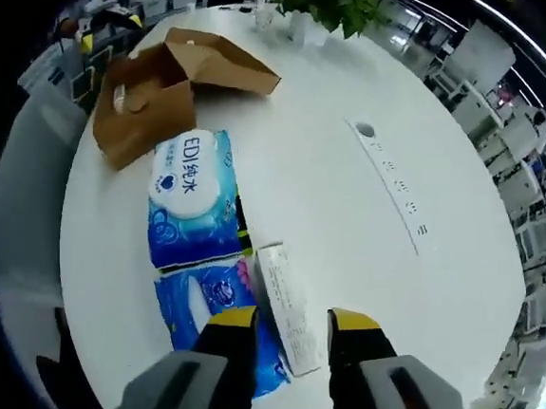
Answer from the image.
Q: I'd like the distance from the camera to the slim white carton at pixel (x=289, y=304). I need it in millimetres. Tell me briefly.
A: 148 millimetres.
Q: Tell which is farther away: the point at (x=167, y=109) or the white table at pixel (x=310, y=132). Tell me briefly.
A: I think the white table at pixel (x=310, y=132).
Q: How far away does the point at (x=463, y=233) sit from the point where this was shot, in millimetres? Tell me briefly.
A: About 270 millimetres from the camera.
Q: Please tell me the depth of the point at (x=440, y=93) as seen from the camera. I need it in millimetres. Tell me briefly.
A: About 1946 millimetres from the camera.
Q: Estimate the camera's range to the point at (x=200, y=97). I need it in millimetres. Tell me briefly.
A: It's roughly 331 millimetres from the lens.
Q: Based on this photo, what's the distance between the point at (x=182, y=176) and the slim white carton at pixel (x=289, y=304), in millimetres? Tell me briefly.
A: About 151 millimetres, straight-line.
